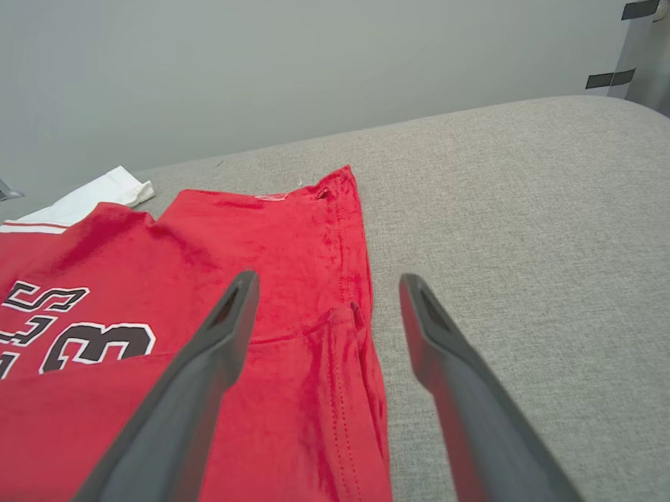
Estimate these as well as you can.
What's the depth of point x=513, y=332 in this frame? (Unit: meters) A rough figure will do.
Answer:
Around 0.20 m.
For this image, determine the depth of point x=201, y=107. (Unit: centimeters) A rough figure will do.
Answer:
It's 59 cm away.
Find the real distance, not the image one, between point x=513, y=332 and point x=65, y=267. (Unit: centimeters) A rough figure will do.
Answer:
approx 33 cm
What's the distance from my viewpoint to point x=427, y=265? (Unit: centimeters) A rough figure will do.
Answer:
Somewhere near 24 cm.
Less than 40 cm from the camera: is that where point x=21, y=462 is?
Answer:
yep
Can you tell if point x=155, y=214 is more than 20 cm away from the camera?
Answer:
yep
